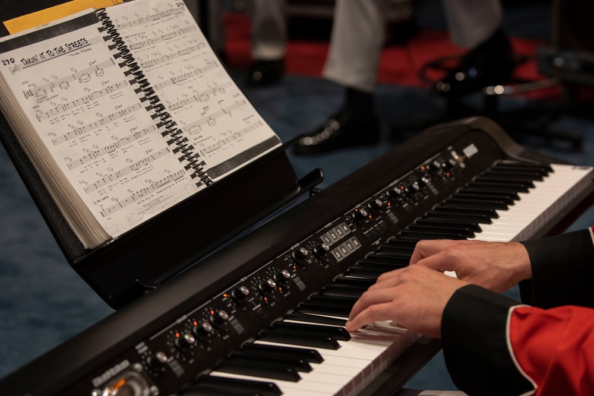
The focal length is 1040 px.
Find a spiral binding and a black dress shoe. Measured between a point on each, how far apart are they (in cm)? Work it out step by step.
Spiral binding: pixel (154, 102), depth ≈ 125.7 cm
Black dress shoe: pixel (340, 134), depth ≈ 277.2 cm
Offset across the image ≈ 29.4 cm
Depth offset = 277.2 − 125.7 = 151.5 cm
Distance = √(offset across the image² + depth offset²) = √(29.4² + 151.5²) = 154.3 cm
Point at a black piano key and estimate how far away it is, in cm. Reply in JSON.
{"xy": [269, 362], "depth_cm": 110.7}
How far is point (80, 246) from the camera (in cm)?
117.8
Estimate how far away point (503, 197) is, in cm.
145.5
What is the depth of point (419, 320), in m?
1.122
